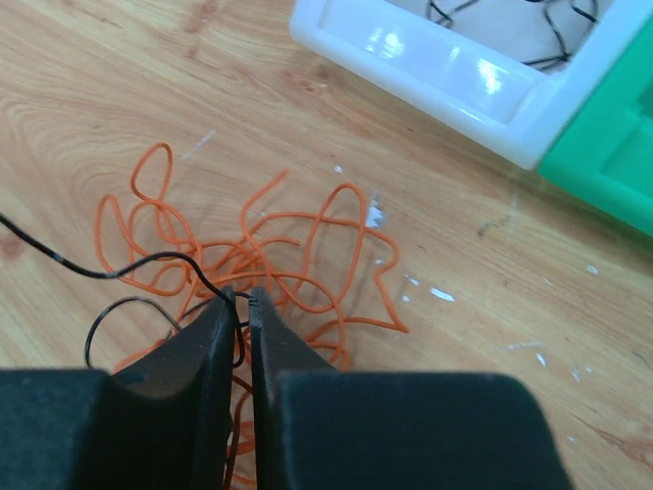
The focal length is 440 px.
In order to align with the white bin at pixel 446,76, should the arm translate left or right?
right
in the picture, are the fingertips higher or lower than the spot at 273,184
lower
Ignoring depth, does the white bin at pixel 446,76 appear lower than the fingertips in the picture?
no
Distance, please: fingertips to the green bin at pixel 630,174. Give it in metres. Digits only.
0.127
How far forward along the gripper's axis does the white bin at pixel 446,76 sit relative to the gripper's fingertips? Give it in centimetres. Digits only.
7.1
